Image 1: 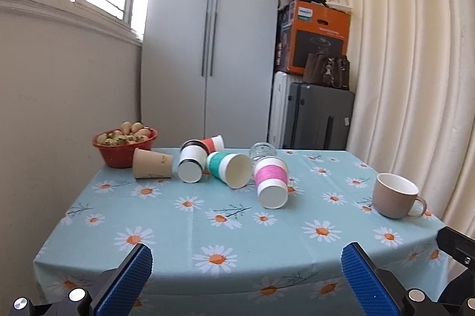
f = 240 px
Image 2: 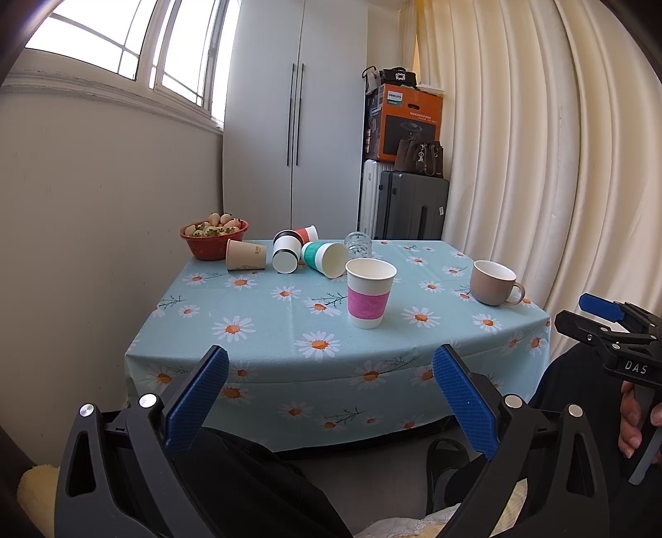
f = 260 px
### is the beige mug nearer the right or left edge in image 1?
right

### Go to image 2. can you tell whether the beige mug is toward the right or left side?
right

